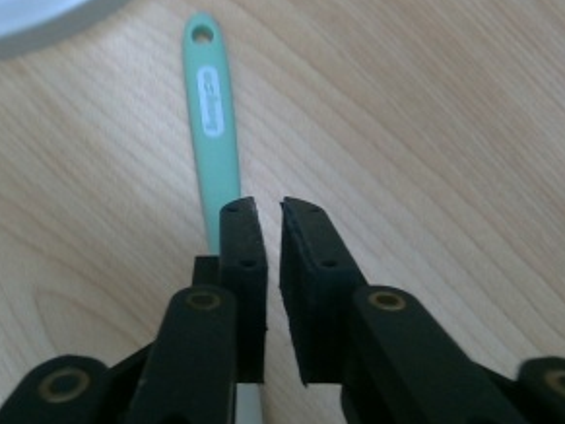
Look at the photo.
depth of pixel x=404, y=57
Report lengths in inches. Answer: 6.2
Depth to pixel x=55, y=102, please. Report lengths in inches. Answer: 5.3
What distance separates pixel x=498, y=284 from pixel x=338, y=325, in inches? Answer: 3.9
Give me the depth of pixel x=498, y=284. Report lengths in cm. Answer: 15.5
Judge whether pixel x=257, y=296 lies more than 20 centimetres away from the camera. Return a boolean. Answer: False
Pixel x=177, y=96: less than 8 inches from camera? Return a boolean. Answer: True
